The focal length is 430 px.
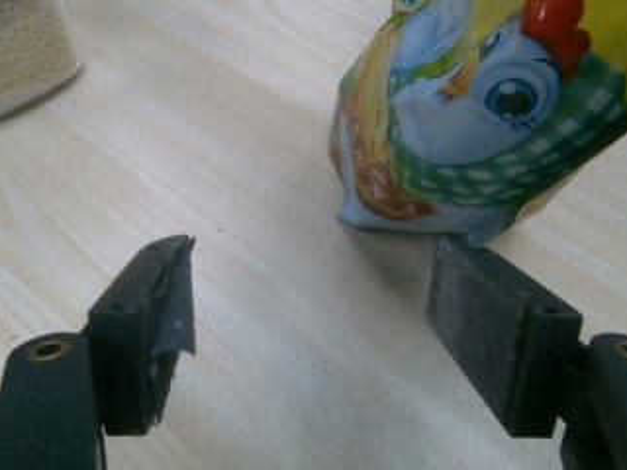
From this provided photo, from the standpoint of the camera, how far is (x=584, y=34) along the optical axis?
0.080 m

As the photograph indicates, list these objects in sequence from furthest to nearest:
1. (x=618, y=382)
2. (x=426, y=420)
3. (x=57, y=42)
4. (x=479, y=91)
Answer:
(x=57, y=42) > (x=426, y=420) > (x=479, y=91) > (x=618, y=382)

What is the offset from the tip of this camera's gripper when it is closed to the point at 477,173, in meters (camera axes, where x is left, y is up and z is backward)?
(-0.044, 0.022, -0.001)

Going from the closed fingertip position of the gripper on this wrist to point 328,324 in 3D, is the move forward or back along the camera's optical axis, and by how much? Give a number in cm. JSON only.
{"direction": "forward", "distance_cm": 3.2}

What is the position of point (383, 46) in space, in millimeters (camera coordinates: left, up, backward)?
(-22, 62, -141)

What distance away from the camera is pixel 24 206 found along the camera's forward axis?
0.153m

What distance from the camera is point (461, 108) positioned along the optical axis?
103 mm

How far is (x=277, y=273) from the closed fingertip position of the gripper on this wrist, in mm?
42

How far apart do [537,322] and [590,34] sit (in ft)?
0.169

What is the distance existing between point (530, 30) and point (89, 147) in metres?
0.162

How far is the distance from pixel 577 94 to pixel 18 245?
0.561 ft

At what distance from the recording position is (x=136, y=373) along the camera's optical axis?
0.204ft

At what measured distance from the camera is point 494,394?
0.080m

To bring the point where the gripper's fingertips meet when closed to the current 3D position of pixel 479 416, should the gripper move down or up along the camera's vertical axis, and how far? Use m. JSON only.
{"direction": "down", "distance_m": 0.049}

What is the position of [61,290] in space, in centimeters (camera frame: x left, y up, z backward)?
(8.6, -1.9, -13.8)

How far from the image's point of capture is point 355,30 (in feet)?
0.803

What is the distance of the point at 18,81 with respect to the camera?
172 millimetres

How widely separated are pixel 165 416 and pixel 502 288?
9.8 centimetres

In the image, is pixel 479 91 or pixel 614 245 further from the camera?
pixel 614 245

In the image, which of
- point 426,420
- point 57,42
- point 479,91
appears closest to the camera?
point 479,91

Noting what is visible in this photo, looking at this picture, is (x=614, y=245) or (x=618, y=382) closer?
(x=618, y=382)

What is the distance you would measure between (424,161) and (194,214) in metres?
0.088

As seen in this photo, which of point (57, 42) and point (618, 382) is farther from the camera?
point (57, 42)

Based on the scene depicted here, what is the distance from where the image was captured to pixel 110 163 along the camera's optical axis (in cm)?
16.9

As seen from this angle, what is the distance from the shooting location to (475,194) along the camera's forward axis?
122mm

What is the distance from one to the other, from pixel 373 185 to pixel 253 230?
4.9 centimetres

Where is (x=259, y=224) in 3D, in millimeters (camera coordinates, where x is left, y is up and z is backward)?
(21, 4, -163)
